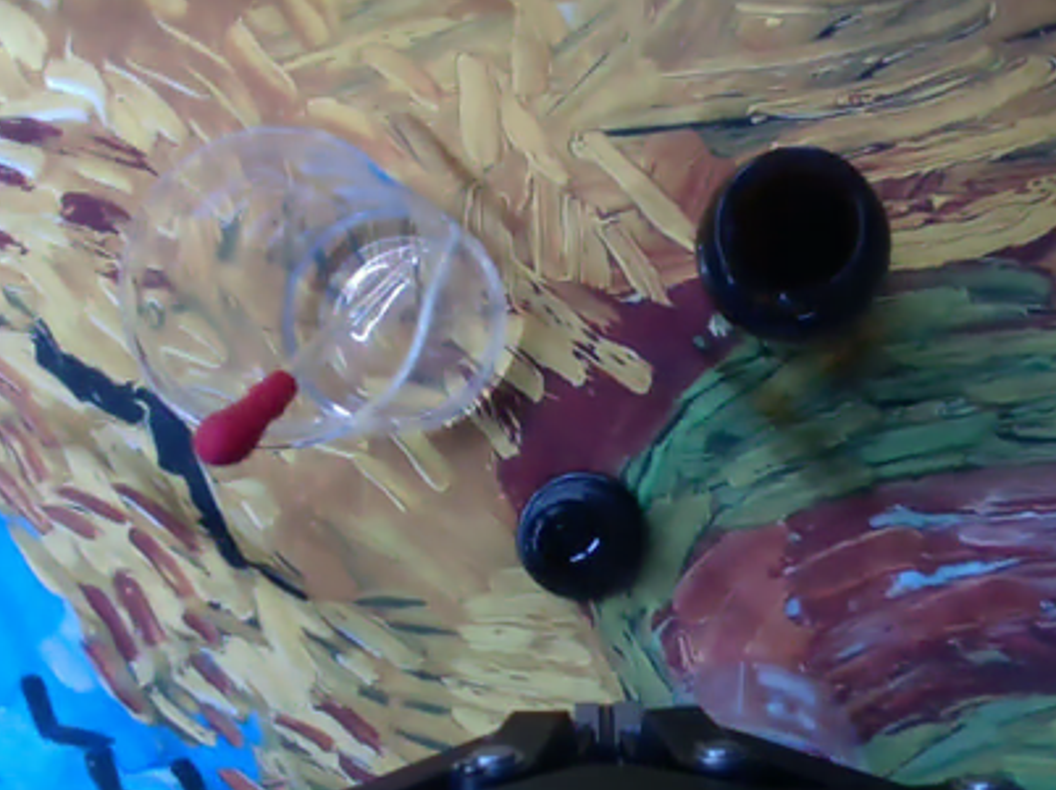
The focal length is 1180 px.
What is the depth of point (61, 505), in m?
0.43
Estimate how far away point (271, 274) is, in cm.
42.2
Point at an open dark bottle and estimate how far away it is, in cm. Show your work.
Pixel: (794, 237)
Opposite edges: (793, 148), (793, 339)
Apparent size = 339 - 148 = 191 px
Physical size ≈ 5.2 cm
Distance = focal length · physical size / apparent size = 1180 · 5.2 / 191 = 32.1 cm
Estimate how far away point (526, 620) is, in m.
0.41
